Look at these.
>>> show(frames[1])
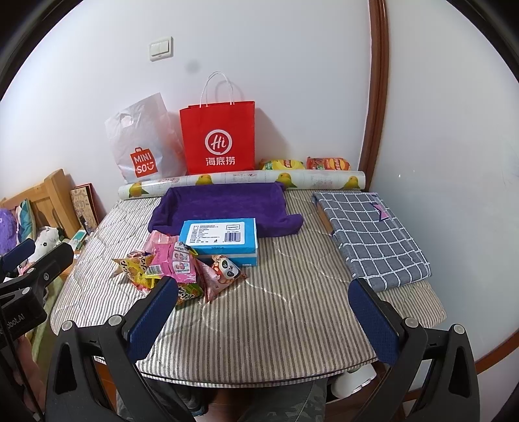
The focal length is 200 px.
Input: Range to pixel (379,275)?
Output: 33.9cm.
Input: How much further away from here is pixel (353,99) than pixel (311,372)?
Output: 38.6cm.
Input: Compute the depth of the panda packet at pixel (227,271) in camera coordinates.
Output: 32.8cm.
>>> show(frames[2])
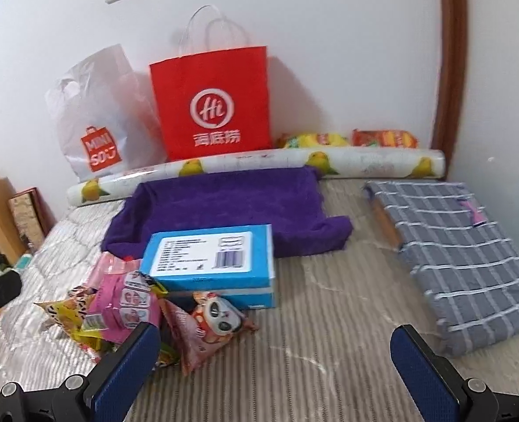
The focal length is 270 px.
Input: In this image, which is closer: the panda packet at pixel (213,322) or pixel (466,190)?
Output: The panda packet at pixel (213,322).
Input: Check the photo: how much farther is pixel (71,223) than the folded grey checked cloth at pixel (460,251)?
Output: 19.6cm.
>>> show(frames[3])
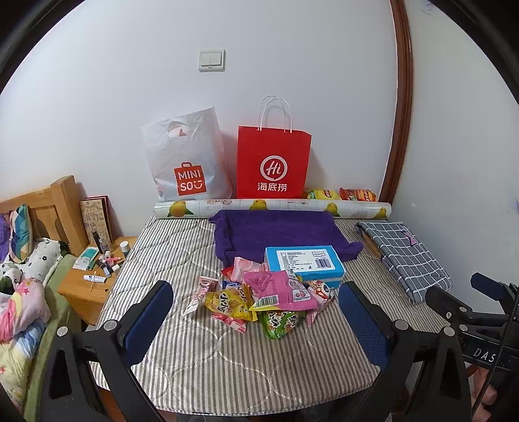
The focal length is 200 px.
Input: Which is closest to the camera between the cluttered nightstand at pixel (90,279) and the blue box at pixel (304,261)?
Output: The blue box.
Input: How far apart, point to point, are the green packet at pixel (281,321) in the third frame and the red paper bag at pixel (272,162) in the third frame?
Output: 45.7cm.
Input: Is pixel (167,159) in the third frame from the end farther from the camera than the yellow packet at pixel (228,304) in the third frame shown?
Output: Yes.
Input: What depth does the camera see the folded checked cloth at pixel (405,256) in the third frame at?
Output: 45.3cm.
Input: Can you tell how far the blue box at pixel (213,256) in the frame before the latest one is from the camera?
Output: 29.1cm.
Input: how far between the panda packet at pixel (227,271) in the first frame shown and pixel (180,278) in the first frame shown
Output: 8.3cm.
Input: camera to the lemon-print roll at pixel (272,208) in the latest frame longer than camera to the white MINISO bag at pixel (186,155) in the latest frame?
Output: Yes.
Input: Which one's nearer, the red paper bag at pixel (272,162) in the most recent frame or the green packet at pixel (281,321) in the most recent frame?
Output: The green packet.
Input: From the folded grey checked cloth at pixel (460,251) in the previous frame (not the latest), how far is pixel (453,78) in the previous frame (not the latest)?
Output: 50.4cm.
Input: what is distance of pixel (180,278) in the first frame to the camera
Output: 28.1cm.
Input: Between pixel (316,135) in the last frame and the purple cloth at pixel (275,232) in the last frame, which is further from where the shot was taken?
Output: Pixel (316,135) in the last frame.
